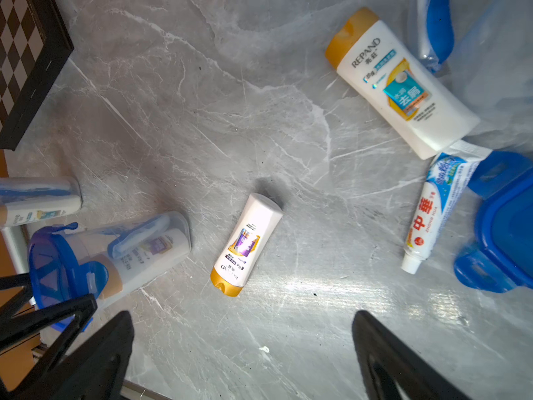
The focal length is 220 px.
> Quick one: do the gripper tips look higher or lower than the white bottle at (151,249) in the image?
In the image, the gripper tips appear lower than the white bottle at (151,249).
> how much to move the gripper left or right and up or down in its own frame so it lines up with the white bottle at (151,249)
It's 0.104 m to the left and 0.076 m down.
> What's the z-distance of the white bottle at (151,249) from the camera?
0.252 m or so.
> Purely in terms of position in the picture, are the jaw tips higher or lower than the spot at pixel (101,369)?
In the picture, the jaw tips appear higher than the spot at pixel (101,369).
